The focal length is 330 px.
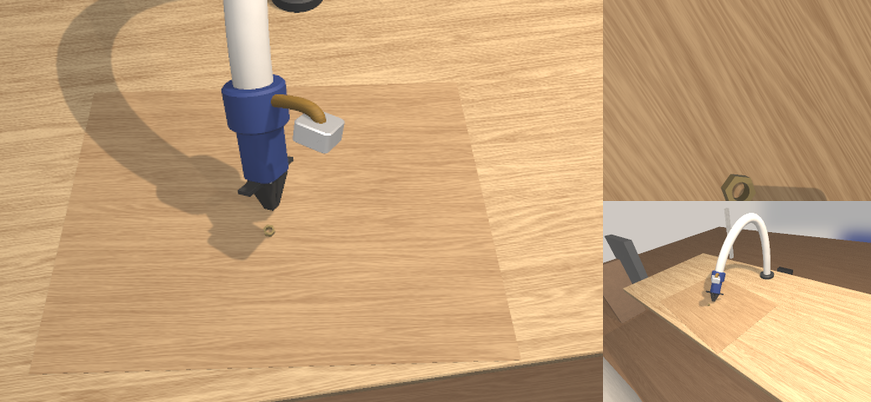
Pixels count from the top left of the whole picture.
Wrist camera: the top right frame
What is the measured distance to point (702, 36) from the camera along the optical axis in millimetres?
153

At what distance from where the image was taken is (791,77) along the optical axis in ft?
0.553

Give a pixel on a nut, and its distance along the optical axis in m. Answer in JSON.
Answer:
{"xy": [745, 193], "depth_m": 0.154}

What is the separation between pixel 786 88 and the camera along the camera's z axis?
0.167 m

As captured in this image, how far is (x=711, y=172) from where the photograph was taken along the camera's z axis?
0.500 ft
